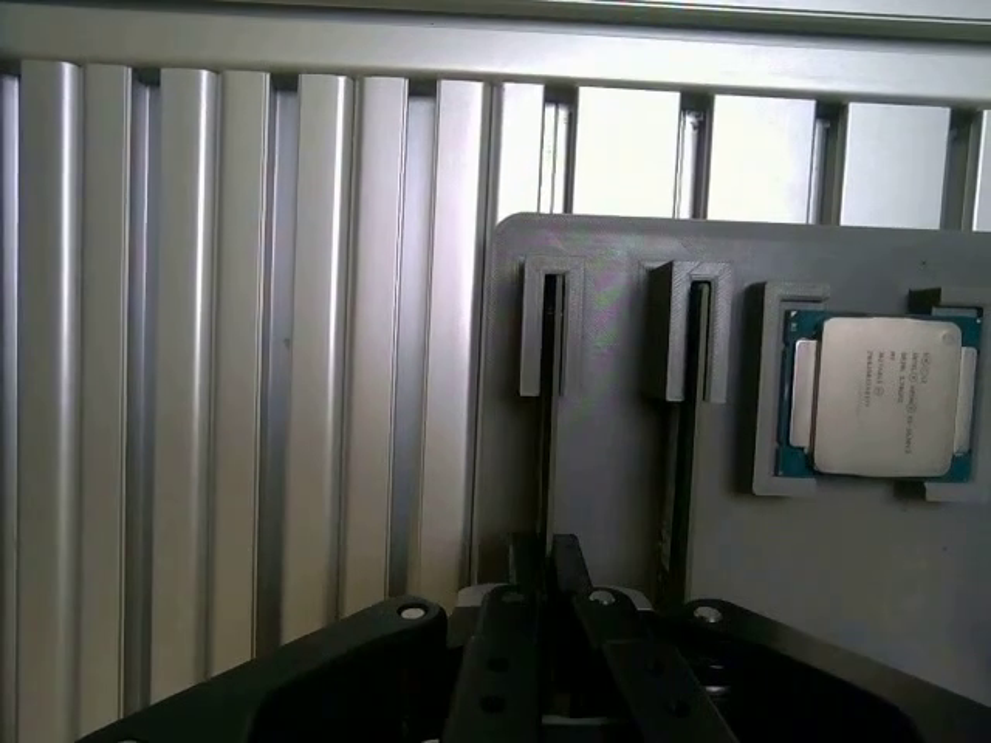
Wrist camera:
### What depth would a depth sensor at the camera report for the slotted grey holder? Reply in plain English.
Seen from the camera, the slotted grey holder lies at a depth of 17.4 cm.

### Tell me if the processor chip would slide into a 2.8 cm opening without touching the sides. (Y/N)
N

